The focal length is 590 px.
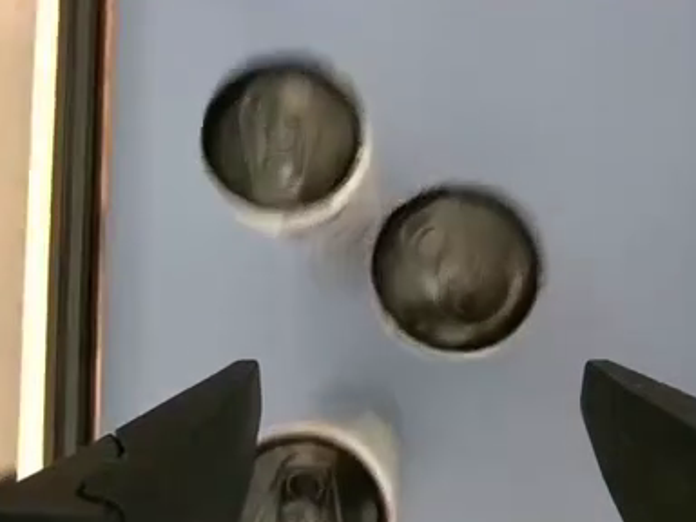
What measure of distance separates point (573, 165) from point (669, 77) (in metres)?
0.079

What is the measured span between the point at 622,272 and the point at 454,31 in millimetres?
175

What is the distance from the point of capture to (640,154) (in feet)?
1.102

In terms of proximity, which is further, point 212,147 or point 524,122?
point 524,122

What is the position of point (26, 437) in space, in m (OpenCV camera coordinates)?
(-0.180, 0.099, 0.328)

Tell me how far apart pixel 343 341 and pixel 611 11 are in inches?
10.04

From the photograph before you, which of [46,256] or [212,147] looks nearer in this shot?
[212,147]

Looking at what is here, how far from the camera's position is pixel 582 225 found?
332 mm

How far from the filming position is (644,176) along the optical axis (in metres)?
0.333

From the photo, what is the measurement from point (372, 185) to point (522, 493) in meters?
0.192

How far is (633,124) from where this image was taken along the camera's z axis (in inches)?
13.36

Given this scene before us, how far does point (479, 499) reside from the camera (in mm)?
311

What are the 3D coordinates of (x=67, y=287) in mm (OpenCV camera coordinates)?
(-160, 15, 340)

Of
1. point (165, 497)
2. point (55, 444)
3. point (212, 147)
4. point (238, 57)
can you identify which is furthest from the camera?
point (238, 57)

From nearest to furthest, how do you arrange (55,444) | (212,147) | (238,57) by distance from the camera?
(212,147) → (55,444) → (238,57)

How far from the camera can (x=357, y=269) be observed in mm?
339

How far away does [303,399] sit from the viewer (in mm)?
329

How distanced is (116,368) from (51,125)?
0.491ft

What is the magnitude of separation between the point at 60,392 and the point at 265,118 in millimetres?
226

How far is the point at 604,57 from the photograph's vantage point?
0.348 m

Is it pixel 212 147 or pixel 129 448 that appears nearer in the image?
pixel 129 448

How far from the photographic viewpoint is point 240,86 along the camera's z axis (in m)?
0.198

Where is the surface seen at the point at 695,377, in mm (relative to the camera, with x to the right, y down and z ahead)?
(191, 64, 312)
